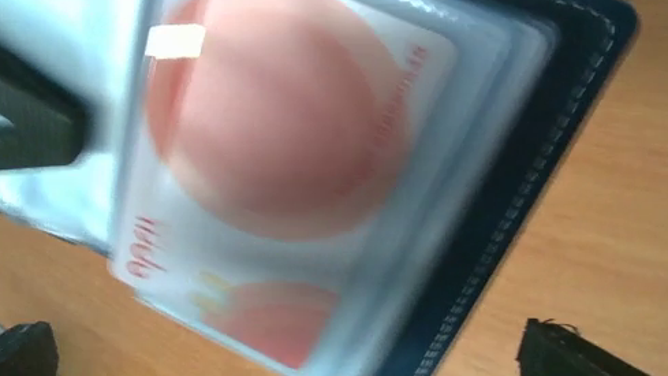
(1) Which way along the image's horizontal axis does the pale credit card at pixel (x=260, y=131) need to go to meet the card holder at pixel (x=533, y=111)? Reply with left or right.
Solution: right
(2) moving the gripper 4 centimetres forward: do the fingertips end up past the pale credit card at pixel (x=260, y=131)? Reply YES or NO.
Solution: YES.
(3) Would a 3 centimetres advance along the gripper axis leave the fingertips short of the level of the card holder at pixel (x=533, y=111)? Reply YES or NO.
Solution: NO.
